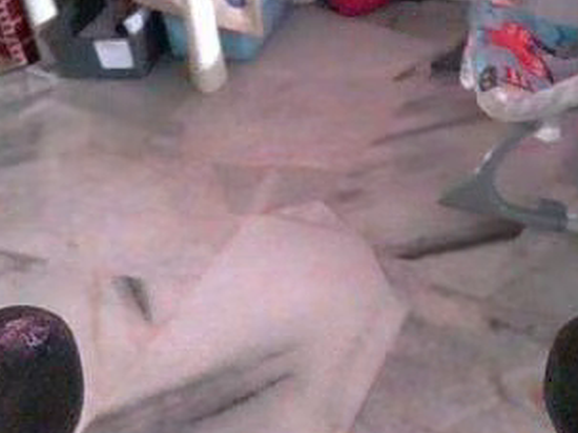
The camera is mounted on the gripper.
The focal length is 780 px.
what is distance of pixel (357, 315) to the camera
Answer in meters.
1.071
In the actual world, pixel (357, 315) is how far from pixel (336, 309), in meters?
0.031
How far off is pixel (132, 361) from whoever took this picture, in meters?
1.050
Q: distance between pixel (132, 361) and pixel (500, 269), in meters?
0.531
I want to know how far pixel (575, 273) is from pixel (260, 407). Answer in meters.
0.478
